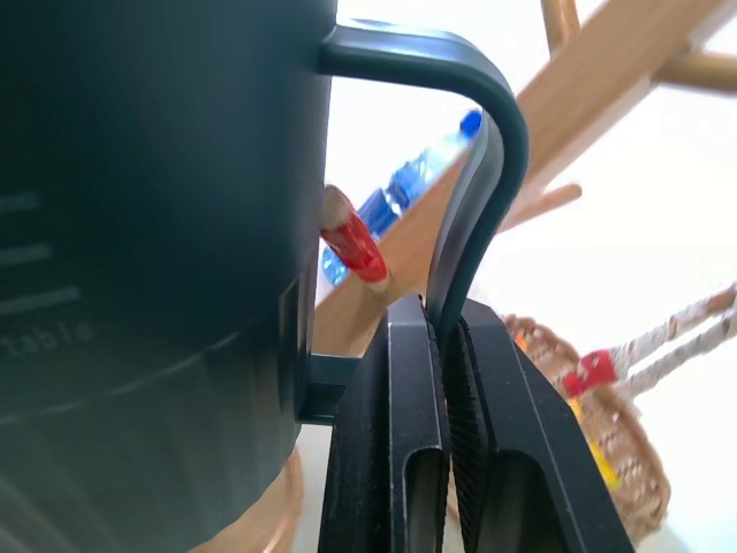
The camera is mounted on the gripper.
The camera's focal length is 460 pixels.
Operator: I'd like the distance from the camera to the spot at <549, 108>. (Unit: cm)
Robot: Measured from the camera, the spot at <549, 108> is 13.0 cm away.
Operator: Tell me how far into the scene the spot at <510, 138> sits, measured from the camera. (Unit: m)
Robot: The camera is separated from the spot at <510, 138> by 0.063 m.
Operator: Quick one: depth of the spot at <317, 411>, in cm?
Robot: Relative to the camera, the spot at <317, 411> sits at a depth of 10.5 cm.
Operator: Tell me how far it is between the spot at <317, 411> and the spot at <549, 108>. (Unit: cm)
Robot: The spot at <317, 411> and the spot at <549, 108> sit about 10.5 cm from each other.
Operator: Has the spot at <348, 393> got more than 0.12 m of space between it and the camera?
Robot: no
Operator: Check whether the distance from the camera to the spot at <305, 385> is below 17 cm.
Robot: yes
